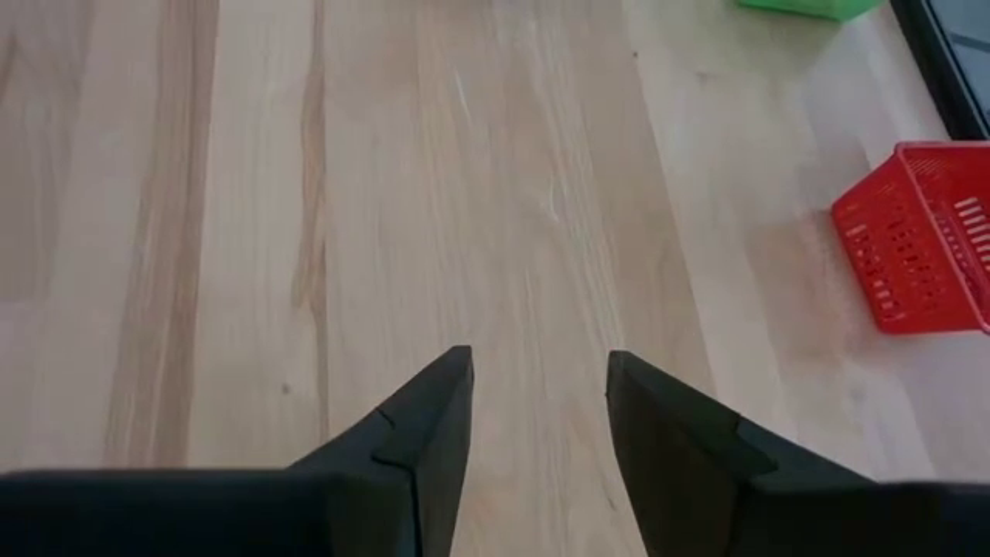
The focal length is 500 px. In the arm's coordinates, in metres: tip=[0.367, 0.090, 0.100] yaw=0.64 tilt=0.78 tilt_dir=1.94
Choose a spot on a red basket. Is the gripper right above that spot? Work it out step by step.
Red basket: pixel (913, 215)
Where the gripper would land: (456, 420)
Offset right in the picture ≈ 0.245 m
Offset up in the picture ≈ 0.112 m
Picture right, in the arm's axes = (cos(yaw), sin(yaw)) = (cos(0.64), sin(0.64)) = (0.802, 0.597)
Picture up, in the arm's axes = (-sin(yaw), cos(yaw)) = (-0.597, 0.802)
Move = offset right × picture right + offset up × picture up = 0.245 × (0.802, 0.597) + 0.112 × (-0.597, 0.802) = (0.130, 0.236) m
Goal = tip + move = (0.367, 0.090) + (0.130, 0.236) = (0.497, 0.326) m
Distance to move = √(0.130² + 0.236²) = 0.269 m
Lined up (within 0.02 m)? 0.269 ≥ 0.02, so no
